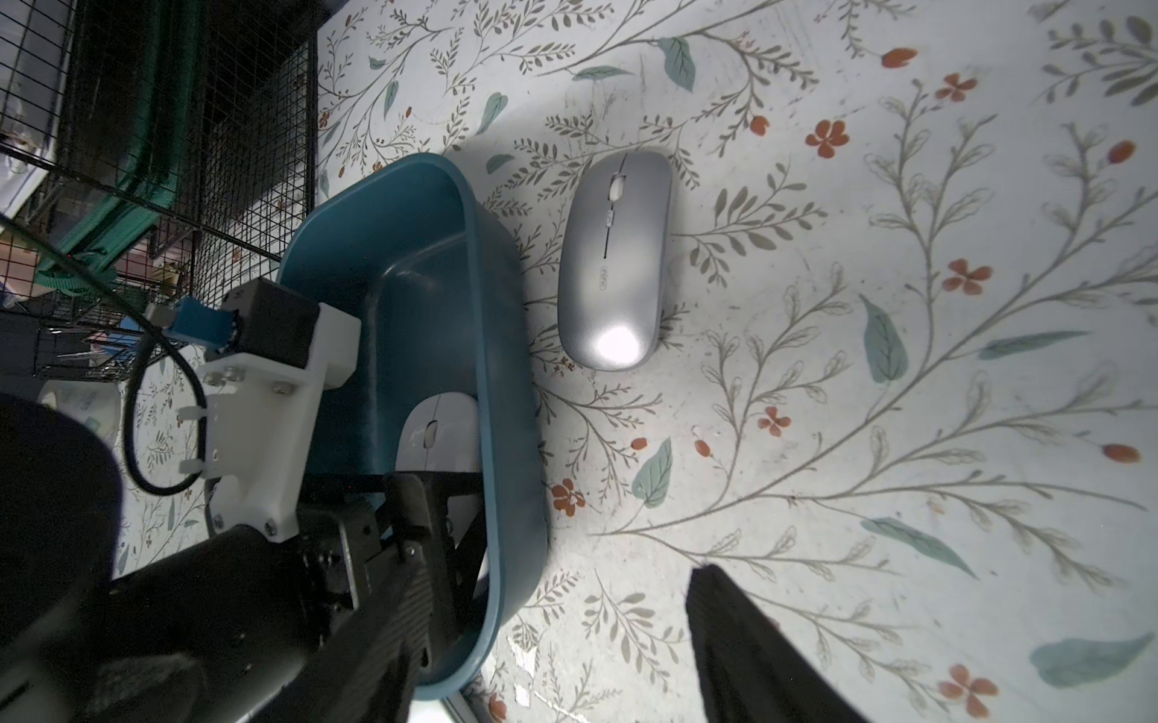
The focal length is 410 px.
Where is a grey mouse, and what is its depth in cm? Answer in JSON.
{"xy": [617, 222], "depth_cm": 20.6}
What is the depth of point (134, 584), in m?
0.120
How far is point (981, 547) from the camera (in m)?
0.148
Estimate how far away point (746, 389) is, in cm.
19.1
